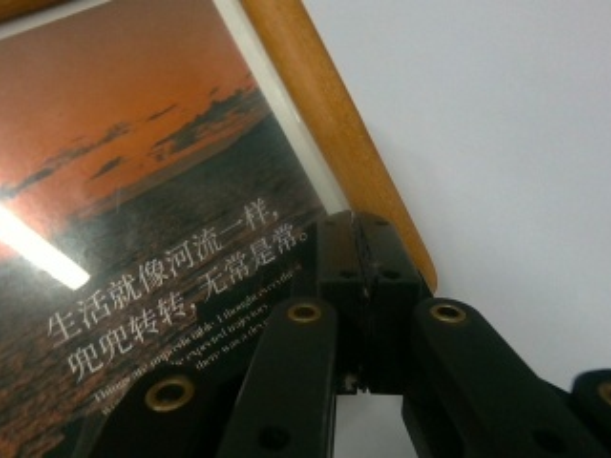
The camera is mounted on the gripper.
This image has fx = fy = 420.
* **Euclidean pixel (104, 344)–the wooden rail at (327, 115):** 7 centimeters.
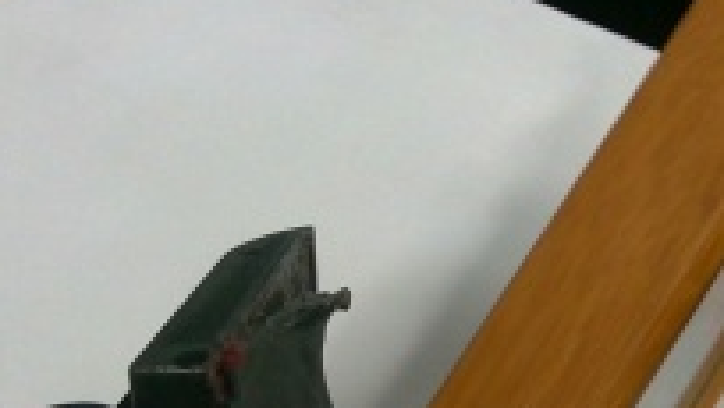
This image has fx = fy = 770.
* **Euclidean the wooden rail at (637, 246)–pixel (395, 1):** 42 centimeters.
